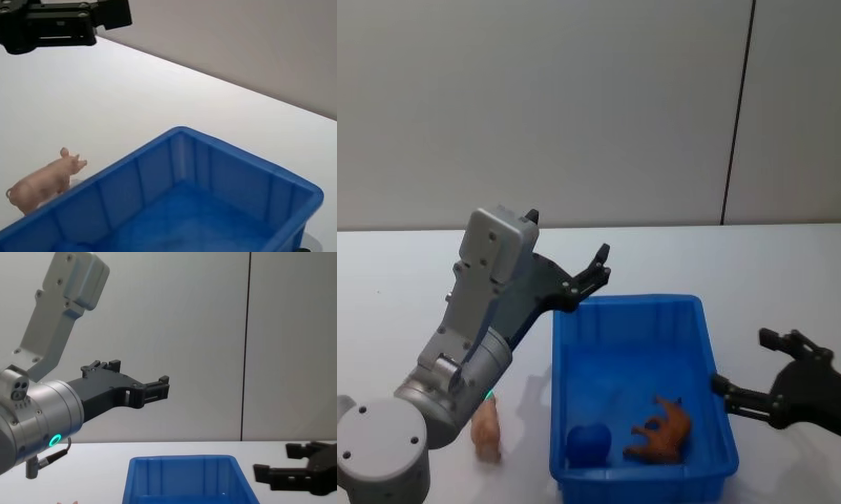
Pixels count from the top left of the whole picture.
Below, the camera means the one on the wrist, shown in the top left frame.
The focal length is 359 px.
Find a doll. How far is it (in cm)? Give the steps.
Position in the image: (45, 183)
Edges: (15, 206), (80, 158)
Span in pixels = sqrt((80 - 15)^2 + (206 - 158)^2) = 81 px
Physical span ≈ 8.3 cm
Distance from the camera = focal length * physical span / span in pixels = 359 * 8.3 / 81 = 36.8 cm
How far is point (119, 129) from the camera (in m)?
0.534
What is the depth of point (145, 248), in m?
0.350
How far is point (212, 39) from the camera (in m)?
0.633
